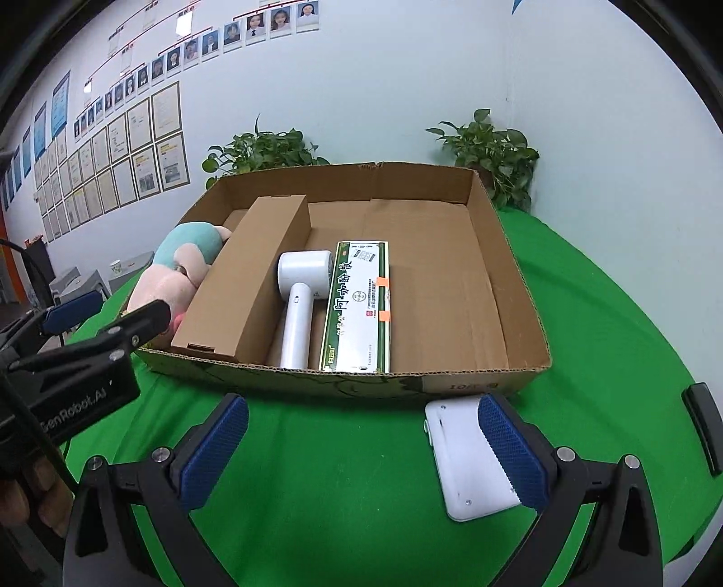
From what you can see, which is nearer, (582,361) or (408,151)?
(582,361)

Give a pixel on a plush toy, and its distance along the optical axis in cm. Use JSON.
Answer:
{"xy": [181, 267], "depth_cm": 26.8}

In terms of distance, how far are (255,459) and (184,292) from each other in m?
0.188

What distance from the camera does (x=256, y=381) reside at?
23.1 centimetres

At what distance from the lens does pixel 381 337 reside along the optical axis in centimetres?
26.6

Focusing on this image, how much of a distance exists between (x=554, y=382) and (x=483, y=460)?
14.1cm

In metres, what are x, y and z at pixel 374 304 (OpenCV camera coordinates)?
(0.009, -0.009, 0.289)

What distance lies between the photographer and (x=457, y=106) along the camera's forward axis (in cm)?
97.4

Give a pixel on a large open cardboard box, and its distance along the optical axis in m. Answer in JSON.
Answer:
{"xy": [511, 289], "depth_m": 0.278}

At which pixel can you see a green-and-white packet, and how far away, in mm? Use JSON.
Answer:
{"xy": [362, 307], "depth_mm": 287}

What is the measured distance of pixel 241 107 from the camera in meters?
1.025

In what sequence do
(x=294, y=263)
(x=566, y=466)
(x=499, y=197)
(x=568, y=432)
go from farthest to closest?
1. (x=499, y=197)
2. (x=294, y=263)
3. (x=568, y=432)
4. (x=566, y=466)

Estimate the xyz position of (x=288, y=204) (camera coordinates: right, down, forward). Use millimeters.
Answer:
(-115, -161, 382)

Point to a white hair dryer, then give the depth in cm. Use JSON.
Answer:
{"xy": [301, 289], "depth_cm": 30.1}

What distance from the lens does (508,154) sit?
796 mm

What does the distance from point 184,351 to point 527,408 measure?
0.332m

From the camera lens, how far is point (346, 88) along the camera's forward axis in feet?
3.219

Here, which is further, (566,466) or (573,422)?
(573,422)

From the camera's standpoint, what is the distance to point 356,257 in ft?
1.068

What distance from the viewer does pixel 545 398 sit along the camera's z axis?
0.234 meters

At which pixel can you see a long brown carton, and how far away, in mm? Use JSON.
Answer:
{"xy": [253, 276], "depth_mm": 287}

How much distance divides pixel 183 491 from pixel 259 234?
0.332 metres
